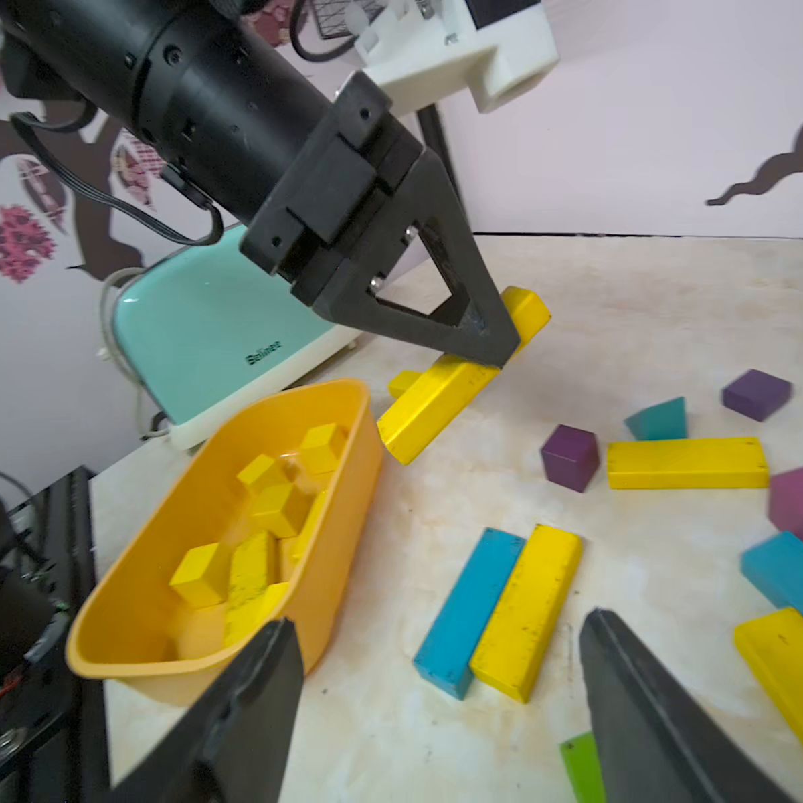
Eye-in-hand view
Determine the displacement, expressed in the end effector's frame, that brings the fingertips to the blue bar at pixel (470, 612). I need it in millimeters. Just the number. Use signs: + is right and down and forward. (+16, +136, +115)
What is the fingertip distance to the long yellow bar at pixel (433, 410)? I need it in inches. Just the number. 4.1
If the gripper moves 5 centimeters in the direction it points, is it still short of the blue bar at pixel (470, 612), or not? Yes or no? yes
